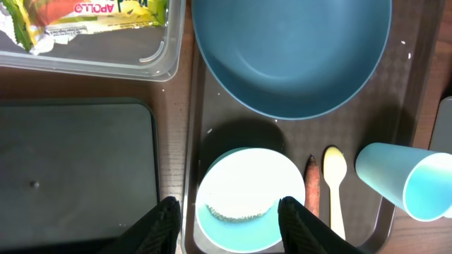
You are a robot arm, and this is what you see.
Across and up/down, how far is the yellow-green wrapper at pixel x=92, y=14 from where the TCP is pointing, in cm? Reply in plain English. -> For the TCP to aim directly at the yellow-green wrapper at pixel x=92, y=14, the required in-plane correction is 12.3 cm to the left and 7.4 cm up.
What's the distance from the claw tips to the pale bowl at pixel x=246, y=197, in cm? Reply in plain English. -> Straight-line range from the fingertips to the pale bowl at pixel x=246, y=197: 19.6 cm.
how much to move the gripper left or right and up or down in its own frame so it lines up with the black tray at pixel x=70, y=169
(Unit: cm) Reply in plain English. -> The sideways and vertical offset from the gripper's axis to the black tray at pixel x=70, y=169 is 16.9 cm to the left and 7.7 cm down.
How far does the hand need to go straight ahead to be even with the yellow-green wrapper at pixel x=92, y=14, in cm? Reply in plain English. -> Counting only the direction the gripper points, the yellow-green wrapper at pixel x=92, y=14 is ahead of the jaw tips by 15.9 cm.
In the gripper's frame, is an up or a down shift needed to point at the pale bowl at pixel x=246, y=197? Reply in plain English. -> To aim directly at the pale bowl at pixel x=246, y=197, the end effector must shift, in its own frame, down.
